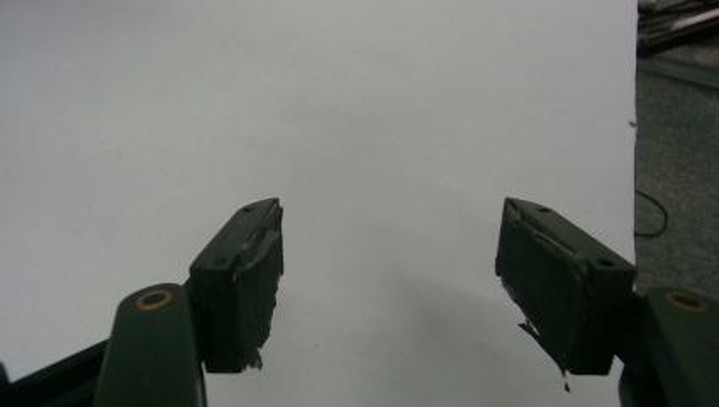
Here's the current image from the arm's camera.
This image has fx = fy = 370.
How far away does the spot at pixel (209, 109) sit from the point where this was shot?
A. 3.4 inches
B. 1.7 inches
C. 0.9 inches
D. 6.8 inches
Answer: D
How far away does the spot at pixel (504, 302) sit from the point where this was shot?
A. 1.1 inches
B. 2.5 inches
C. 5.4 inches
Answer: C
How far away does the spot at pixel (55, 346) sit from the point where this was shot?
A. 5.0 inches
B. 3.2 inches
C. 7.8 inches
D. 12.0 inches
Answer: A
How far away does the spot at pixel (418, 348) sit from the point where this was shot?
A. 44.0 inches
B. 10.5 inches
C. 5.1 inches
D. 21.5 inches
Answer: C
